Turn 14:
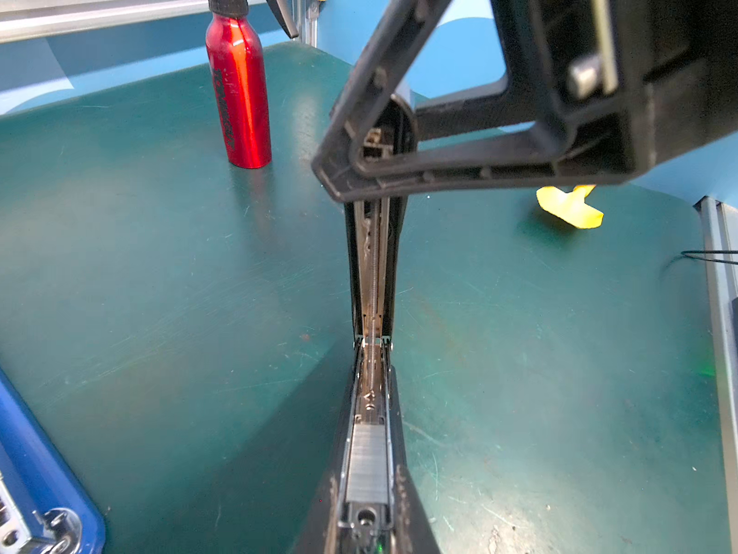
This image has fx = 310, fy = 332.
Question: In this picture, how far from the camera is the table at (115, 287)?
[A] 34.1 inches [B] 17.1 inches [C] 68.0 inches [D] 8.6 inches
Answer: D

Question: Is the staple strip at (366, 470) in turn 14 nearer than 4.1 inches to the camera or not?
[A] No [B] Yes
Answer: B

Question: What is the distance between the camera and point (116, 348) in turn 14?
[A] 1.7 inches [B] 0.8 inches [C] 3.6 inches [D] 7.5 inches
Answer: D

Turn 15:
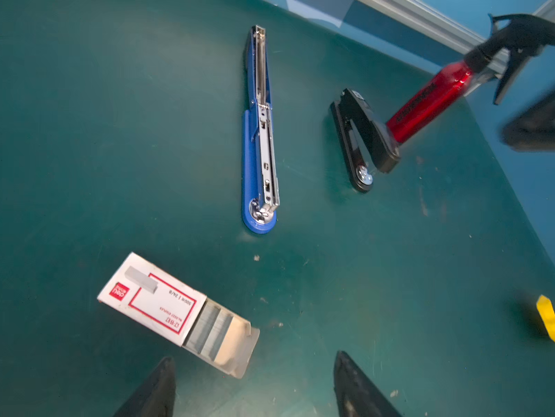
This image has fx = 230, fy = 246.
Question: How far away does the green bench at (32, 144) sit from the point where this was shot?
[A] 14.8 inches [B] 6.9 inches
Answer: B

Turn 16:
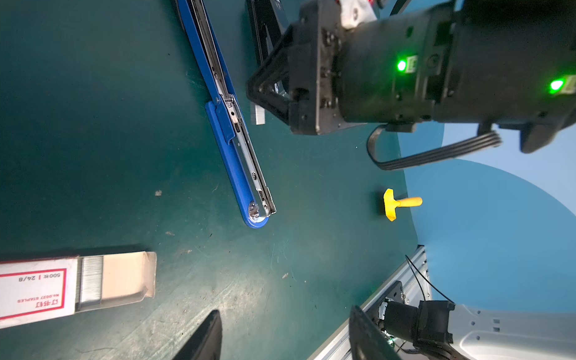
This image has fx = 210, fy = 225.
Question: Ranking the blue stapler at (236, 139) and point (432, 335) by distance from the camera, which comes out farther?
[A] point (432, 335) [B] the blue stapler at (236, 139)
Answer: A

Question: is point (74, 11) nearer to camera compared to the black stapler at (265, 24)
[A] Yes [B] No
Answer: A

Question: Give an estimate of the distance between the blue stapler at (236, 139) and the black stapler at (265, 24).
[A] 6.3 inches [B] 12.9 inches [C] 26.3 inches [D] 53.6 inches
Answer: A

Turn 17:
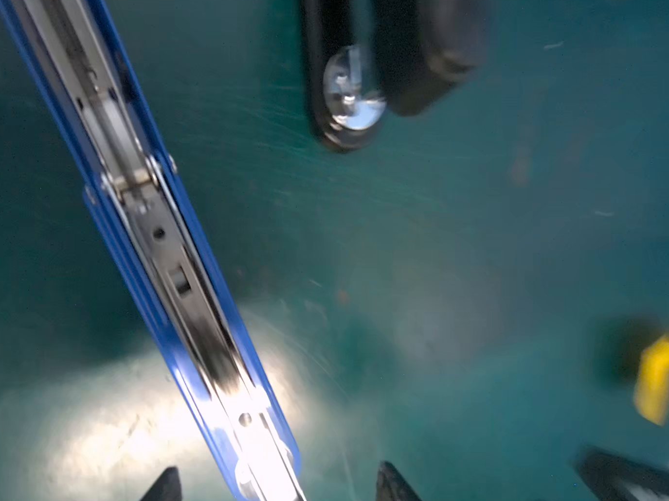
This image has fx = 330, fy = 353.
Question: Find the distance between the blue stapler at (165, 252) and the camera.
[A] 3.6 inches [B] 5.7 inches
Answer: A

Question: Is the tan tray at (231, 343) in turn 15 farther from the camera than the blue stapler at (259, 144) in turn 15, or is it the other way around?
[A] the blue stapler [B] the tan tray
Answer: A

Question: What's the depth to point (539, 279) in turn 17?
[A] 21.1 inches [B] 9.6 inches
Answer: B

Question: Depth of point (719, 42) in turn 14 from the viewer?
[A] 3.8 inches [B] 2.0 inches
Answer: B

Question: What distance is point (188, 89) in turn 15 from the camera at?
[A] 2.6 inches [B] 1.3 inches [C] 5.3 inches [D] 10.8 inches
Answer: D

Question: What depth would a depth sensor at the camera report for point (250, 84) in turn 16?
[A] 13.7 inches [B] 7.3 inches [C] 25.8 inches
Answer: B

